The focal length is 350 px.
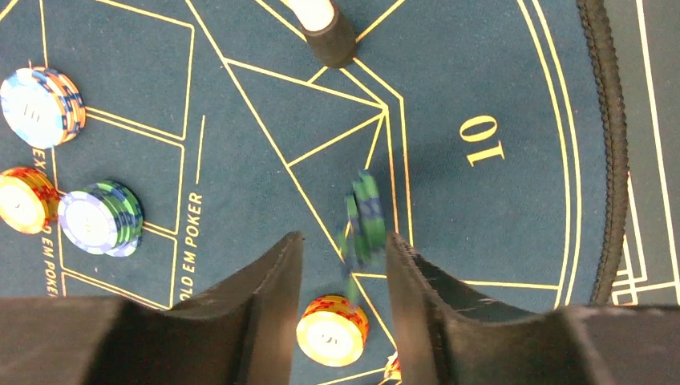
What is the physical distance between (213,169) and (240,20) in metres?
0.079

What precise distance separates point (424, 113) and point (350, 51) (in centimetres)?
4.4

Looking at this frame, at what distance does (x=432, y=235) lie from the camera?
7.20 inches

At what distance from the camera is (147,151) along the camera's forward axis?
20.0 cm

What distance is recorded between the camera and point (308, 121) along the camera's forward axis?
17.5cm

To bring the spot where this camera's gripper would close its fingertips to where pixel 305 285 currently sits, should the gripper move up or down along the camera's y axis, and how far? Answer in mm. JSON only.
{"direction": "down", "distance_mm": 28}

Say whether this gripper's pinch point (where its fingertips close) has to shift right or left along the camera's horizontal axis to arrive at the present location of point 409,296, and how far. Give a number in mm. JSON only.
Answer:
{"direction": "right", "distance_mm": 17}

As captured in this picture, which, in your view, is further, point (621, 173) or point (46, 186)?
point (46, 186)

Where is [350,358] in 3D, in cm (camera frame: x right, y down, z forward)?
(0.2, 9.4, 20.2)

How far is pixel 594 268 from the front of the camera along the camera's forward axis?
172 mm

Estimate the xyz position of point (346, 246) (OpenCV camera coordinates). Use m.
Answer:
(0.000, 0.028, 0.196)

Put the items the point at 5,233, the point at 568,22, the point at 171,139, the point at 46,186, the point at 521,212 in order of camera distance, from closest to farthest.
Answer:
the point at 568,22
the point at 521,212
the point at 171,139
the point at 46,186
the point at 5,233

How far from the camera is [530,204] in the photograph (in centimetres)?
16.7

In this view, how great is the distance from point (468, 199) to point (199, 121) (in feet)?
0.482

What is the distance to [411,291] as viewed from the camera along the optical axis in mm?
86

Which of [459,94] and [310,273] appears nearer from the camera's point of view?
[459,94]

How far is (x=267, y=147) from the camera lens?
18.4cm

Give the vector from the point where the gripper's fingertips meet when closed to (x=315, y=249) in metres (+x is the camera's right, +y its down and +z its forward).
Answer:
(-0.016, 0.004, 0.053)

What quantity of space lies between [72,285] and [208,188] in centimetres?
15.2

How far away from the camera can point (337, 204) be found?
0.617ft

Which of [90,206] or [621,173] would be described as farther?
[90,206]

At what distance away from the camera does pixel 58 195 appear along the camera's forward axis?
226 millimetres

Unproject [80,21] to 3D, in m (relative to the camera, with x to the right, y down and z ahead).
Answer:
(-0.140, -0.092, 0.181)

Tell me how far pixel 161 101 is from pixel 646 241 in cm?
25.6

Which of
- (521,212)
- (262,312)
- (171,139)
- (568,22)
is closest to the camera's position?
(262,312)

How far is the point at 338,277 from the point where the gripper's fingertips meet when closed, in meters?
0.060

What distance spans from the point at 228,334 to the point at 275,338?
1.48 inches
